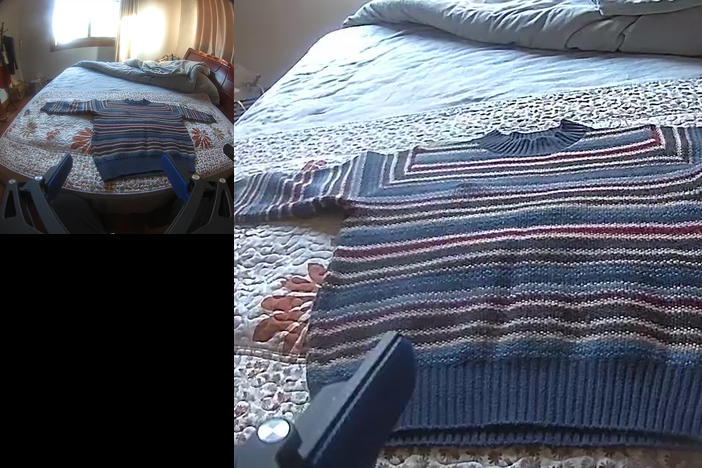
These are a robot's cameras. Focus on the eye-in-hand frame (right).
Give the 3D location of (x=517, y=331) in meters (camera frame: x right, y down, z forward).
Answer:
(0.048, 0.098, 0.448)

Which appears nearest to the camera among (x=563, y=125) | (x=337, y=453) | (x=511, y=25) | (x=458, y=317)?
(x=337, y=453)

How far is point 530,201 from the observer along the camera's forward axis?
60.1 centimetres

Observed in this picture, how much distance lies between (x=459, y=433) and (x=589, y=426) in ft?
0.387

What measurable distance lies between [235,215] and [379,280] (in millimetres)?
403

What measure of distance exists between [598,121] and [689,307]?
0.453m

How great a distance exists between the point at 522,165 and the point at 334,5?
202.8cm

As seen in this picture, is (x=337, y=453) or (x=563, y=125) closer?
(x=337, y=453)

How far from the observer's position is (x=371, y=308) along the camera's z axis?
52.1cm

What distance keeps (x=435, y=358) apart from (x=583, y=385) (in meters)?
0.155

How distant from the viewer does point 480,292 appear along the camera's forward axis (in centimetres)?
49.7

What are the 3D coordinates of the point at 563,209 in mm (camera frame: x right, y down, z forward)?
(122, -32, 568)

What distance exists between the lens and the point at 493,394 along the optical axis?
40.7 centimetres

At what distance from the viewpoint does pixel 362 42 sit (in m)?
1.514

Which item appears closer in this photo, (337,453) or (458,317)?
(337,453)

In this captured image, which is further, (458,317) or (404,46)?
(404,46)

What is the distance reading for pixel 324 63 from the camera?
1430 mm

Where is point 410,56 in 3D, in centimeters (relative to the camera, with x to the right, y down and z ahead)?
(-20.3, -53.7, 132.4)

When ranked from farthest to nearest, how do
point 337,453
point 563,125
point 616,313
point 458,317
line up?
point 563,125, point 458,317, point 616,313, point 337,453

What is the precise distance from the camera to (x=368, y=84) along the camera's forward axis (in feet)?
4.005

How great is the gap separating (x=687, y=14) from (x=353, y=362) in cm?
98.9

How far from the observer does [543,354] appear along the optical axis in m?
0.424

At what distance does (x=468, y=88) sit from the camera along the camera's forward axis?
106.5 cm
